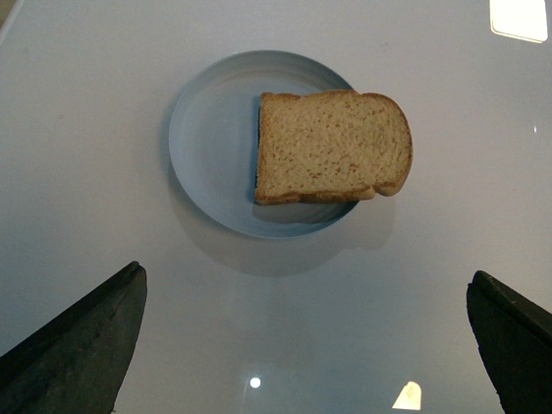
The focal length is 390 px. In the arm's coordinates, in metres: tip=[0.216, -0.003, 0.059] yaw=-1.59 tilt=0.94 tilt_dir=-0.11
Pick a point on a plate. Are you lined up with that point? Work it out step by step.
Plate: pixel (214, 123)
Spot straight below the gripper: (237, 339)
Error right in the image ~ -0.033 m
Error up in the image ~ 0.201 m
Image right, in the arm's axes = (cos(yaw), sin(yaw)) = (cos(-1.59), sin(-1.59)) = (-0.019, -1.000)
Image up, in the arm's axes = (-sin(yaw), cos(yaw)) = (1.000, -0.019)
Move = error right * image right + error up * image up = -0.033 * (-0.019, -1.000) + 0.201 * (1.000, -0.019) = (0.202, 0.029) m
New position = tip + move = (0.216, -0.003) + (0.202, 0.029) = (0.418, 0.026) m
Length of the move = sqrt(0.202**2 + 0.029**2) = 0.204 m
Lined up (within 0.02 m)? 0.204 >= 0.02, so no
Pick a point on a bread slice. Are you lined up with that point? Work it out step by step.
Bread slice: pixel (334, 145)
Spot straight below the gripper: (237, 339)
Error right in the image ~ 0.079 m
Error up in the image ~ 0.169 m
Image right, in the arm's axes = (cos(yaw), sin(yaw)) = (cos(-1.59), sin(-1.59)) = (-0.019, -1.000)
Image up, in the arm's axes = (-sin(yaw), cos(yaw)) = (1.000, -0.019)
Move = error right * image right + error up * image up = 0.079 * (-0.019, -1.000) + 0.169 * (1.000, -0.019) = (0.167, -0.082) m
New position = tip + move = (0.216, -0.003) + (0.167, -0.082) = (0.383, -0.085) m
Length of the move = sqrt(0.167**2 + (-0.082)**2) = 0.186 m
Lined up (within 0.02 m)? 0.186 >= 0.02, so no
